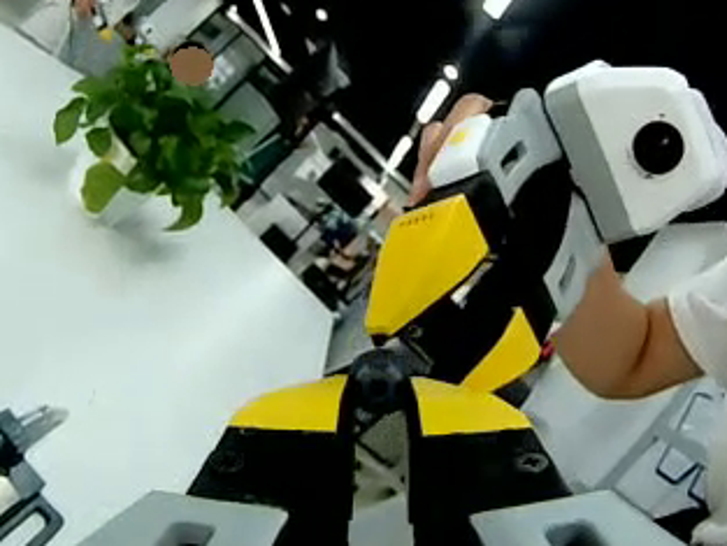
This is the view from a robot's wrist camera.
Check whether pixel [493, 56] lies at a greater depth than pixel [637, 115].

yes

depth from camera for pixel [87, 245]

Approximately 0.64 m.

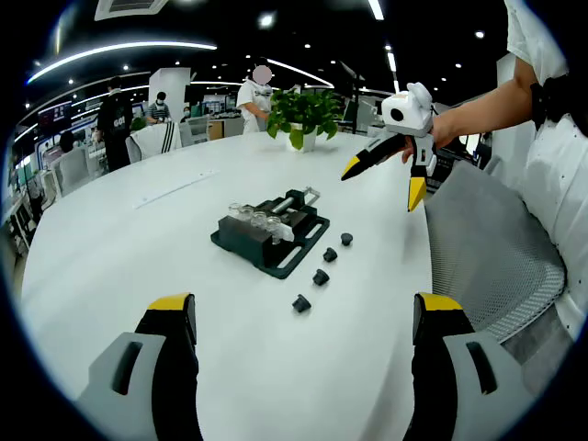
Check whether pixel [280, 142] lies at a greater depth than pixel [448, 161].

no

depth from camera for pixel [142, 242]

Approximately 0.25 m.

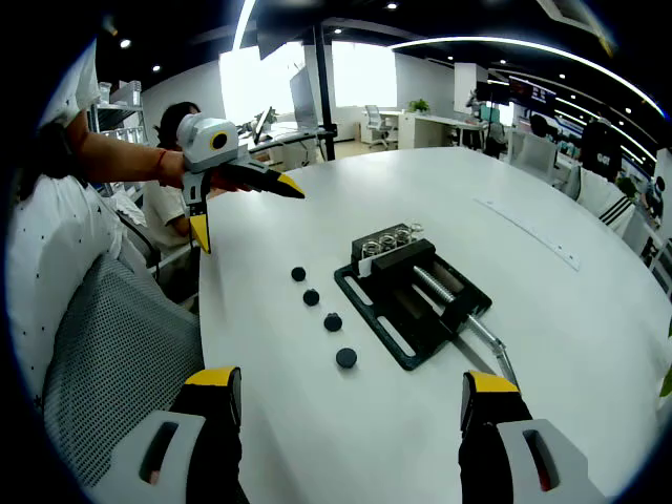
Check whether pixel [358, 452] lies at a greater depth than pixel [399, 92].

no

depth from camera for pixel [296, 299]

Approximately 0.26 m.

